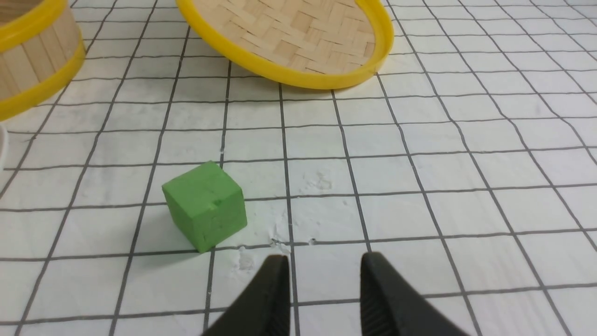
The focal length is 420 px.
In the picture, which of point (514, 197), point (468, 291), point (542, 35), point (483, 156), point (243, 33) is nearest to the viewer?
point (468, 291)

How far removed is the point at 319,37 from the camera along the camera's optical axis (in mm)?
439

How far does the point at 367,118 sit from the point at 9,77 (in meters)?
0.292

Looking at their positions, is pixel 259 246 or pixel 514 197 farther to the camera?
pixel 514 197

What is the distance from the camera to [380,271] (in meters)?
0.102

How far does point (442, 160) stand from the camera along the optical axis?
12.80 inches

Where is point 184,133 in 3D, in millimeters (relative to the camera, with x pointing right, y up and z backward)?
(-99, 34, -342)

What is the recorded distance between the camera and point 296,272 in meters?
0.249

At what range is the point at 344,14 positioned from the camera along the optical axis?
47.3cm

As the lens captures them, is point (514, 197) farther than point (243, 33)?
No

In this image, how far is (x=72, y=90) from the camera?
1.254 feet

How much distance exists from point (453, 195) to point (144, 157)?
0.228 m

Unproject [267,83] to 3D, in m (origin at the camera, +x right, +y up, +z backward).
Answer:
(-0.038, 0.087, -0.398)

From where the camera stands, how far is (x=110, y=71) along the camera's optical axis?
40.7 cm

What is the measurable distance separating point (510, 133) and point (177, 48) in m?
0.331

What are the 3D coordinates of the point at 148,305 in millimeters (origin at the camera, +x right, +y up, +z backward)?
(-87, -71, -232)

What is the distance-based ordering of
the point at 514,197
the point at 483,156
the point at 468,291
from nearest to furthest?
the point at 468,291, the point at 514,197, the point at 483,156

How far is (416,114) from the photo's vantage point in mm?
369

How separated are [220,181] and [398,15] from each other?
36.8 centimetres

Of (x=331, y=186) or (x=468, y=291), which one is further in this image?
(x=331, y=186)

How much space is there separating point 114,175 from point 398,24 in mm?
361

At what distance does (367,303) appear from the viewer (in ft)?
0.350

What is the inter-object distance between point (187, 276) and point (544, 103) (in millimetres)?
340
